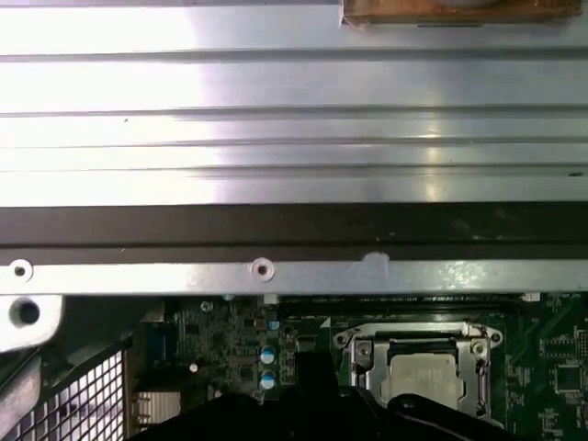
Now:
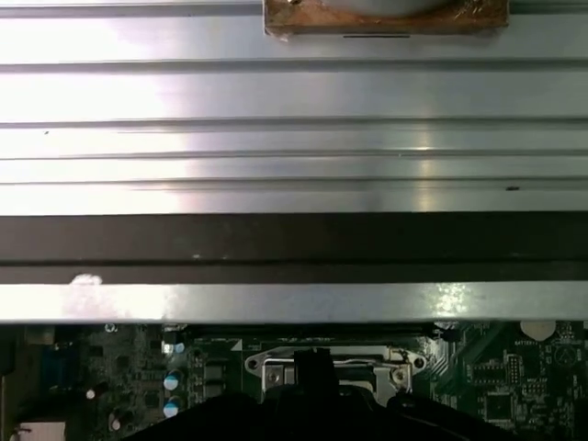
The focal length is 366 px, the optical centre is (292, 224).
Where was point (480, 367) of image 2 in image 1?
[551, 341]
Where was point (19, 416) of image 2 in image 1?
[136, 387]
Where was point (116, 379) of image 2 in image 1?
[212, 355]
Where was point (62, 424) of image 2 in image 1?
[178, 393]
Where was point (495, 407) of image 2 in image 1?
[565, 378]
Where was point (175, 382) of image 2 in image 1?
[271, 356]
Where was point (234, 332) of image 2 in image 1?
[324, 310]
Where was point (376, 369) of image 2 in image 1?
[458, 343]
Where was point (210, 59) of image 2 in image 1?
[288, 48]
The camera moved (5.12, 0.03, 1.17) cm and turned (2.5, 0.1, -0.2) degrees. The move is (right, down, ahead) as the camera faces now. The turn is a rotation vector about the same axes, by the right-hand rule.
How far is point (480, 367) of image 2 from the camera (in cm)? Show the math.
Same point in image 1: (551, 341)
Lens distortion: small
With the camera's turn undone = (551, 341) rotated by (-2.5, -0.1, 0.2) degrees = (554, 360)
Disparity in x = 554 − 480 = 74 px
Pixels from centre = 554 − 292 = 262 px
Depth = (focal length × move right − pixels from centre × move ahead) ÷ disparity = (366 × 5.12 − 262 × 1.17) ÷ 74 = (1873.92 − 306.54) ÷ 74 = 1567.38 ÷ 74 = 21.2 cm
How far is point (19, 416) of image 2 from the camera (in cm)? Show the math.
Same point in image 1: (136, 387)
Lens distortion: small
With the camera's turn undone = (136, 387) rotated by (-2.5, -0.1, 0.2) degrees = (131, 406)
Disparity in x = 131 − 19 = 112 px
Pixels from centre = 131 − 292 = -161 px
Depth = (focal length × move right − pixels from centre × move ahead) ÷ disparity = (366 × 5.12 − (-161) × 1.17) ÷ 112 = (1873.92 − (-188.37)) ÷ 112 = 2062.29 ÷ 112 = 18.4 cm
